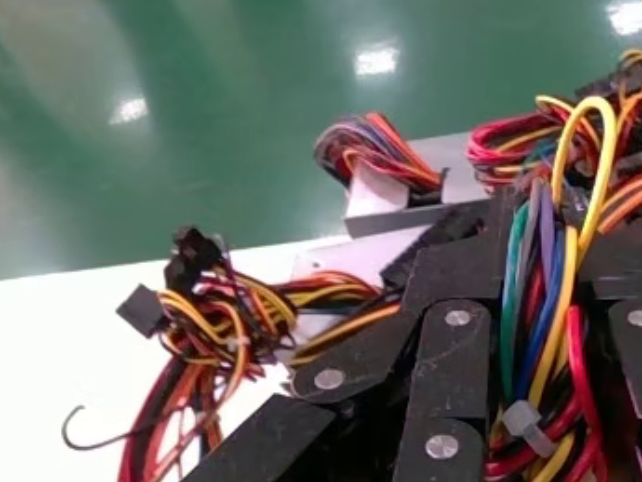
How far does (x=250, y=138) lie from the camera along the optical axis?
2.101 meters

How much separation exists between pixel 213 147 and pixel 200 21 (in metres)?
0.682

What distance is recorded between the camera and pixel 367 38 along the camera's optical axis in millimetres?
2269

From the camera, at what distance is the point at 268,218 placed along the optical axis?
1858 mm

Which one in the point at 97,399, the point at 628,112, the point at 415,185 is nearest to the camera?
the point at 628,112

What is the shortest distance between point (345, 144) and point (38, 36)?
8.631ft

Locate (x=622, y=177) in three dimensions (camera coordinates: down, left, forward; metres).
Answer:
(-0.030, -0.144, 0.370)

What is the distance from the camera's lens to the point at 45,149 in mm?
2350

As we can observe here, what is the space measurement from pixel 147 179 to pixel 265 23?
68.6 centimetres

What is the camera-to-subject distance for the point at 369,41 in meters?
2.257

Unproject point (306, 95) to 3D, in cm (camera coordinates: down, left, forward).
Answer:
(-38.1, 3.0, 216.3)

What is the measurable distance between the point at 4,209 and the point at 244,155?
0.620 meters

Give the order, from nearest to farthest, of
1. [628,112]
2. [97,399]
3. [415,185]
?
[628,112], [415,185], [97,399]

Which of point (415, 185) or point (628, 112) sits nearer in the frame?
point (628, 112)

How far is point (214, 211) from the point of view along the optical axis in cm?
193.3

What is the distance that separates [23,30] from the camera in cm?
292.4

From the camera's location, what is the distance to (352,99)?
207.8cm

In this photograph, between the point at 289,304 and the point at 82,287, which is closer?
the point at 289,304

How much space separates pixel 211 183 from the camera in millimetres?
2015

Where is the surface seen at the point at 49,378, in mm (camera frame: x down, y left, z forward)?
(102, 198, 662)

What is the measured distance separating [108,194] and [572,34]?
121.8 cm

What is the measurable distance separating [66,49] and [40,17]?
32.1cm
